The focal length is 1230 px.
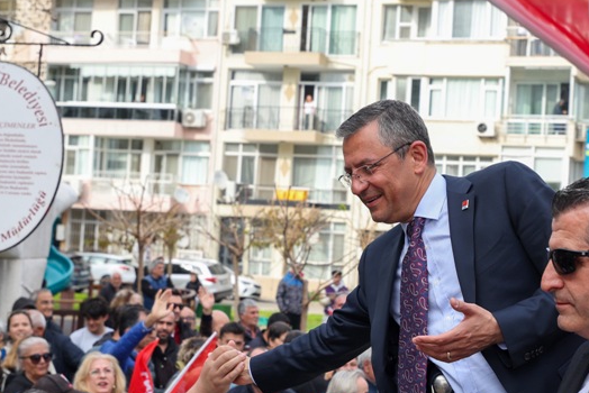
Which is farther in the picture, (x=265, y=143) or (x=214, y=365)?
(x=265, y=143)

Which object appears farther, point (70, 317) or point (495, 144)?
point (495, 144)

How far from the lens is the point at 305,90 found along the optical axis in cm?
5094

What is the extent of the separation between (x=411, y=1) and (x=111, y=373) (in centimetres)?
4122

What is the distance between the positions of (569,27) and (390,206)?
1377mm

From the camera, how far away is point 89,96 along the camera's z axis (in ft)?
178

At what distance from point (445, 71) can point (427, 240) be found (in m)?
44.0

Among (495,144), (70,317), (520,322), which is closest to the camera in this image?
(520,322)

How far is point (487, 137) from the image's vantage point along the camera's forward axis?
46.5m

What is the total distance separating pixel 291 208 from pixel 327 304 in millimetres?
17777

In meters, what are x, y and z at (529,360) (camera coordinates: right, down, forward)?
(0.74, 0.52, 3.82)

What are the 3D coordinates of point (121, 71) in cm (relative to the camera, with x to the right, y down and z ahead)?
(-743, -539, 5351)

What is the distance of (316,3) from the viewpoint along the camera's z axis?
50589mm

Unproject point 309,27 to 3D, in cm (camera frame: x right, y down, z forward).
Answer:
(63, -689, 5049)

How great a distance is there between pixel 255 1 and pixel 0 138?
4210cm

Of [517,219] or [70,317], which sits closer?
[517,219]

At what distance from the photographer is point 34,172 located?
10053mm

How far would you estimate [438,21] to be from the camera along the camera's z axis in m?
47.9

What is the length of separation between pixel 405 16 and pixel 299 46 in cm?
465

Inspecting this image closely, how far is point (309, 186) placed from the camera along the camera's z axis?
51.0 meters

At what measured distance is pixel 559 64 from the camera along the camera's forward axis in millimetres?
46157

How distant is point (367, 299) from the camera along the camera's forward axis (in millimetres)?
4490

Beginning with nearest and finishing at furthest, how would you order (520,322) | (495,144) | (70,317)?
(520,322)
(70,317)
(495,144)
